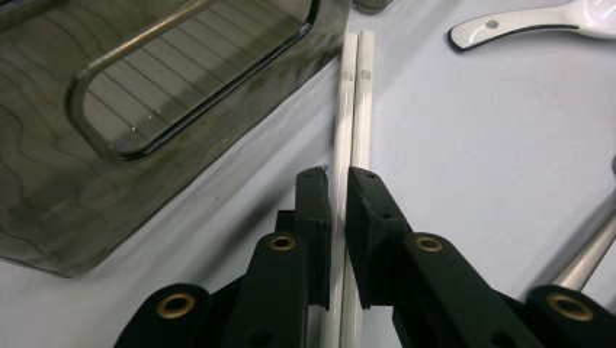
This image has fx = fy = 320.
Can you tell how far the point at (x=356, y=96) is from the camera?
14.3 centimetres
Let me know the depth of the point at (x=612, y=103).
15.9 centimetres
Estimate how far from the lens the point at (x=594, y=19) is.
17.4 centimetres
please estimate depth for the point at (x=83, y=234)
8.9 centimetres
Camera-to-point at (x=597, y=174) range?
13.8 centimetres
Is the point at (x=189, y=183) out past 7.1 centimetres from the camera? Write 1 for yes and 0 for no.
1
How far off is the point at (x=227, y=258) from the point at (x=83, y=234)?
4.4 centimetres
